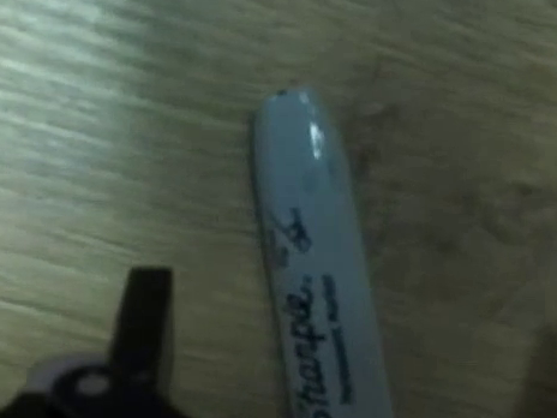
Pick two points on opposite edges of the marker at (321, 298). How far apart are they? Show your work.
True size ≈ 2.1 cm
Opposite edges: (272, 307), (371, 289)
Size in the image = √((371 - 272)² + (307 - 289)²) = 101 px
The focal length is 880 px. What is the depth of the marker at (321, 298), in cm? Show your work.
Depth = focal length · true size / size in the image = 880 · 2.1 / 101 = 18.3 cm
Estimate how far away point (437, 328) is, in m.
0.195
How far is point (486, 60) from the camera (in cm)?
19.7
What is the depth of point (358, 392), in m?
0.179
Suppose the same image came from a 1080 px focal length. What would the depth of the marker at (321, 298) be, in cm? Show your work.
Depth = focal length · true size / size in the image = 1080 · 2.1 / 101 = 22.5 cm
